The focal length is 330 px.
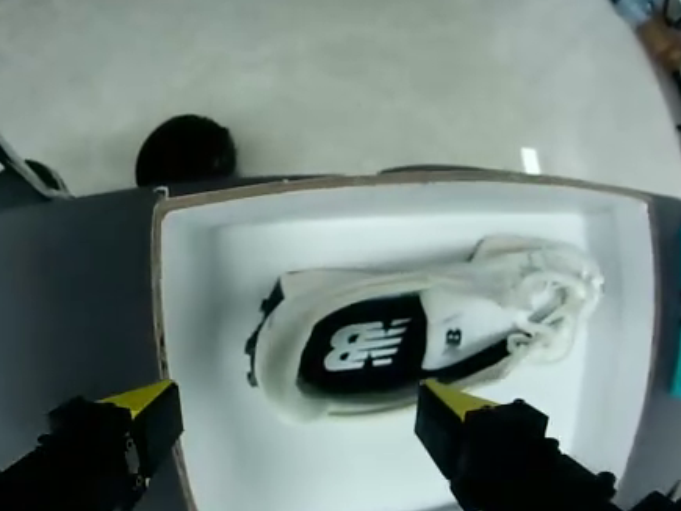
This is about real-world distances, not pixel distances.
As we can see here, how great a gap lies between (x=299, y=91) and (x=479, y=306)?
3.578ft

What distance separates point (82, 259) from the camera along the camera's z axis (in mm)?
228

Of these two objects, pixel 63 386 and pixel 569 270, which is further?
pixel 63 386

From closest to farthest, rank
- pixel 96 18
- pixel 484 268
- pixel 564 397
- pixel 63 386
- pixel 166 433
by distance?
pixel 166 433 < pixel 484 268 < pixel 63 386 < pixel 564 397 < pixel 96 18

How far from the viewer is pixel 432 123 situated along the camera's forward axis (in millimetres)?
1114

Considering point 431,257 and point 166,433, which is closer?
point 166,433

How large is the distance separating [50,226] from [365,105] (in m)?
1.060

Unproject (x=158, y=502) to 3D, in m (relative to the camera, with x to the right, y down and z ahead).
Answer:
(-0.168, 0.242, 0.218)

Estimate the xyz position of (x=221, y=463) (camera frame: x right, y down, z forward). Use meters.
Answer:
(-0.081, 0.150, 0.192)

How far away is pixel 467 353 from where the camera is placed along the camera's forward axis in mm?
182

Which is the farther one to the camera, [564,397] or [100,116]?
[100,116]

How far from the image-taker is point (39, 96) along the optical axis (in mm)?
920

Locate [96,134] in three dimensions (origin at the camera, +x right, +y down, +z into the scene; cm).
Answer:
(-92.7, -48.5, 96.0)

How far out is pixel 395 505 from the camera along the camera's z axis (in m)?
0.247

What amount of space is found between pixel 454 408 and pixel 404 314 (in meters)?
0.135

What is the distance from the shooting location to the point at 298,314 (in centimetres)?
16.0

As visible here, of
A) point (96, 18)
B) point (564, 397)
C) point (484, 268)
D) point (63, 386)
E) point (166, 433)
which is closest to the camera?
point (166, 433)

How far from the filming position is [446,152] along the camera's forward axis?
3.658 ft

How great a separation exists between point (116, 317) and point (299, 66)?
3.669 ft

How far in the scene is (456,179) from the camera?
162 millimetres

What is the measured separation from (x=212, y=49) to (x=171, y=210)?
1.245m

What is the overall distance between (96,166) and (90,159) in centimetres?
5.4

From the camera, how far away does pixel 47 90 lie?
0.927 meters
